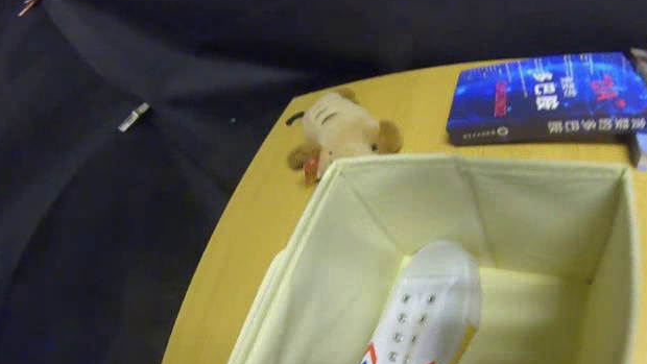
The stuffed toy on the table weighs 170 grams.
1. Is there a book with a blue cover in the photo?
Yes, there is a book with a blue cover.
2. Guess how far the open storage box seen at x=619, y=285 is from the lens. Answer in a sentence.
The open storage box seen at x=619, y=285 has a depth from the camera of 11.6 cm.
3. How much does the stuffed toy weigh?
The stuffed toy weighs 170 grams.
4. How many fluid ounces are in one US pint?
16 US fluid ounces
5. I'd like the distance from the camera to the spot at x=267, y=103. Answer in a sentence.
The distance from the camera to the spot at x=267, y=103 comes out to 94.9 cm.
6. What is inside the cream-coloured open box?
A white shoe
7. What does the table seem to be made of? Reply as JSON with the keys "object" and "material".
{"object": "table", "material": "wood"}
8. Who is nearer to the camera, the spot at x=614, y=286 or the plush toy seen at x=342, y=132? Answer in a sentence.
Between the spot at x=614, y=286 and the plush toy seen at x=342, y=132, the one closer to the camera is the spot at x=614, y=286.
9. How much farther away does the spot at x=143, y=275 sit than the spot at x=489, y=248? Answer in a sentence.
From the viewpoint, the spot at x=143, y=275 is farther than the spot at x=489, y=248 by approximately 59.9 cm.
